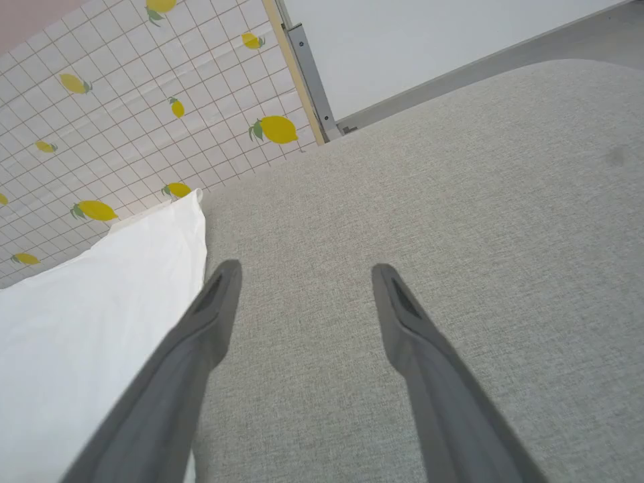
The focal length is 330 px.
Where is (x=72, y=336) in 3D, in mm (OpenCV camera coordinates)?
(-232, 89, 285)

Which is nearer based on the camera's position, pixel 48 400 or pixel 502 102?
pixel 48 400

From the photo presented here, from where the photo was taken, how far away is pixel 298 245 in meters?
0.27

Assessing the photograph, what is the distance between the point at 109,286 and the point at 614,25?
4.793 feet

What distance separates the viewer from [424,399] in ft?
0.24

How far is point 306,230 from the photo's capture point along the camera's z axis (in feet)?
0.92

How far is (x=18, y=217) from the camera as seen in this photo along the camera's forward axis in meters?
0.90

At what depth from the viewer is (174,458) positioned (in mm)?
59

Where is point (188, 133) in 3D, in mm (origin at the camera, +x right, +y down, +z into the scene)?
(-348, -283, 832)

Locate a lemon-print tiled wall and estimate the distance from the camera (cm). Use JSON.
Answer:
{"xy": [66, 121], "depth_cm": 75.5}

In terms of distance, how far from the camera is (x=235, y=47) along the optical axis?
72.5cm

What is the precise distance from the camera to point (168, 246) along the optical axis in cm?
33.4

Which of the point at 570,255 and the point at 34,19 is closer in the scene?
the point at 570,255

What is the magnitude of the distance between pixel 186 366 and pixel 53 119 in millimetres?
984

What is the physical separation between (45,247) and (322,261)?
1.16m

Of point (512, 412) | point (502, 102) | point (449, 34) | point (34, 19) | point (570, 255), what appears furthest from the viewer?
point (449, 34)

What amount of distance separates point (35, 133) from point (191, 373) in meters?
1.02

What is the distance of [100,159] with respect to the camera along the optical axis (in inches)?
32.90
